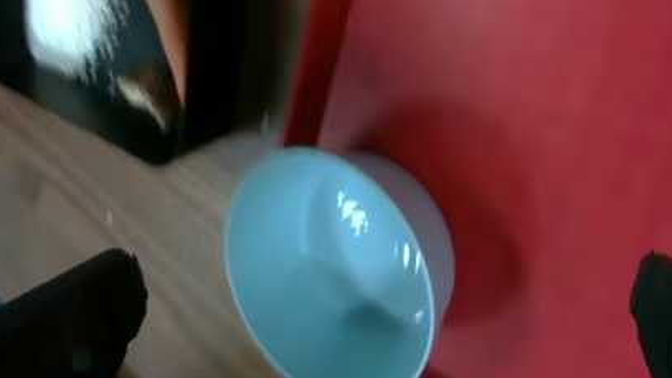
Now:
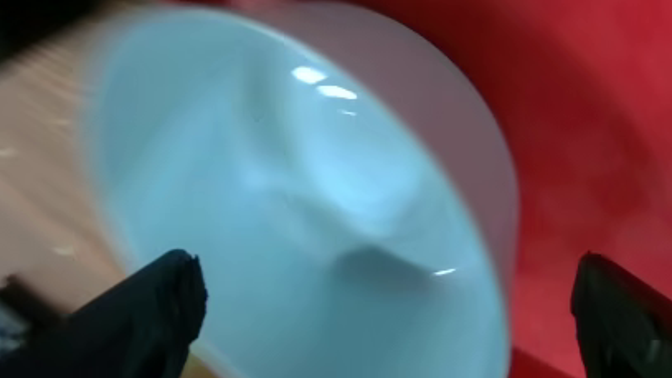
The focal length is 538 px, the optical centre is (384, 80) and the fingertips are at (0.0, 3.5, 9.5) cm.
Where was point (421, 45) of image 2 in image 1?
[418, 185]
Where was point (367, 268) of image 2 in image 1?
[365, 317]
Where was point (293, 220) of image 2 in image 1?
[324, 282]
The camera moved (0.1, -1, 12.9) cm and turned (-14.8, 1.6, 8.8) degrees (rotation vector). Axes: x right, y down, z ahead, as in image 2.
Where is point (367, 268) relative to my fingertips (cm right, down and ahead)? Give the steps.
Same point in image 1: (365, 317)
Lens distortion: small
Corrected for the turn = (365, 317) rotated by (14.8, -1.6, -8.8) degrees = (376, 167)
Disparity in y = 167 - 268 = -101 px
Pixels from centre = 167 - 80 = 87 px
Depth = (focal length * move down - pixels from centre * move ahead) / disparity = (538 * (-1) - 87 * 12.9) / (-101) = (-538 - 1122.3) / (-101) = -1660.3 / (-101) = 16.4 cm
Right of the camera = (x - centre x) * depth / focal length = (367 - 384) * 16.4 / 538 = -0.5 cm
Down from the camera = (y - centre y) * depth / focal length = (268 - 80) * 16.4 / 538 = 5.7 cm
From the fingertips = (right, down, depth) - fingertips = (-0.5, 5.7, 16.4) - (0.0, 3.5, 9.5) = (-0.5, 2.2, 6.9) cm
Between the fingers? no
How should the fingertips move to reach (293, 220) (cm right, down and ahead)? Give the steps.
Same point in image 1: (324, 282)
Lens distortion: small
Corrected for the turn = (324, 282) rotated by (14.8, -1.6, -8.8) degrees = (332, 143)
Disparity in y = 143 - 220 = -77 px
Pixels from centre = 143 - 80 = 63 px
Depth = (focal length * move down - pixels from centre * move ahead) / disparity = (538 * (-1) - 63 * 12.9) / (-77) = (-538 - 812.7) / (-77) = -1350.7 / (-77) = 17.5 cm
Right of the camera = (x - centre x) * depth / focal length = (293 - 384) * 17.5 / 538 = -3.0 cm
Down from the camera = (y - centre y) * depth / focal length = (220 - 80) * 17.5 / 538 = 4.6 cm
From the fingertips = (right, down, depth) - fingertips = (-3.0, 4.6, 17.5) - (0.0, 3.5, 9.5) = (-3.0, 1.1, 8.0) cm
Between the fingers? no
